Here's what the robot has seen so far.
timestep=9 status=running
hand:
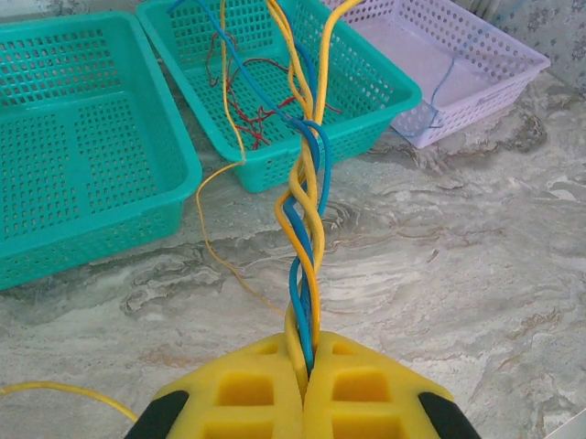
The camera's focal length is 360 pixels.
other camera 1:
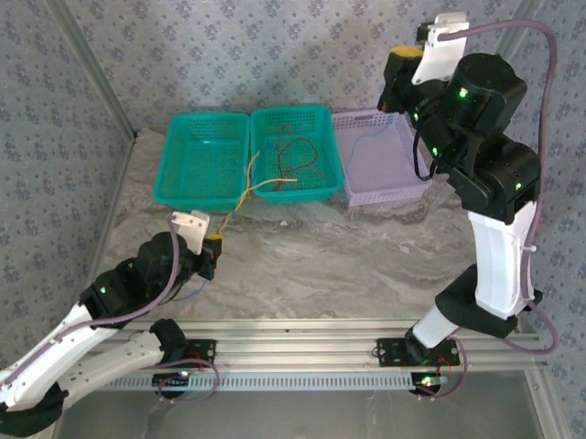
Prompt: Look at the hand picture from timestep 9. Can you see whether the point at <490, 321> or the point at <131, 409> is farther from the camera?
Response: point at <490, 321>

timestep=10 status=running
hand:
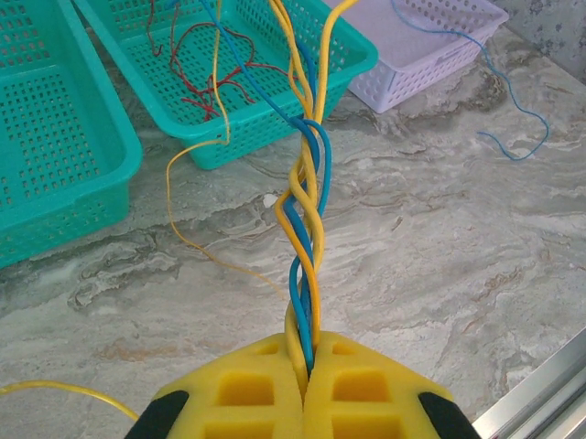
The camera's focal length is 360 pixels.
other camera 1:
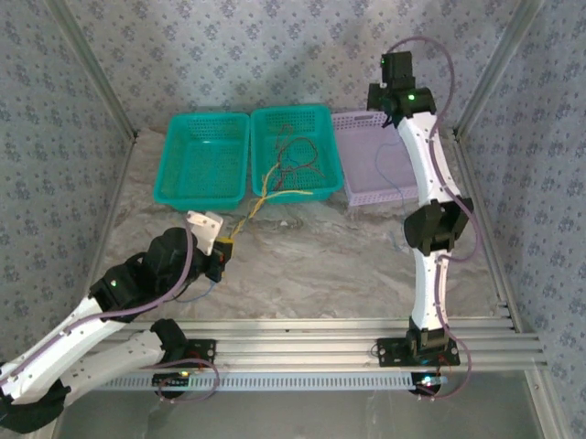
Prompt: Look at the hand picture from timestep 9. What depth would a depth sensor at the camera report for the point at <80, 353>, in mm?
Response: 334

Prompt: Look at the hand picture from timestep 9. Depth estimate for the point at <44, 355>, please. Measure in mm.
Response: 330

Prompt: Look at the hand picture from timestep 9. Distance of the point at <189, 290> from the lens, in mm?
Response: 378

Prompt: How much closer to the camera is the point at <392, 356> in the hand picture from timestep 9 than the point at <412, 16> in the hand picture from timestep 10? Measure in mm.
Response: 283

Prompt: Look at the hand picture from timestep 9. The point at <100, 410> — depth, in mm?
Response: 309

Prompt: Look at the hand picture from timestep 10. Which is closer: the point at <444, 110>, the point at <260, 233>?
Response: point at <260, 233>

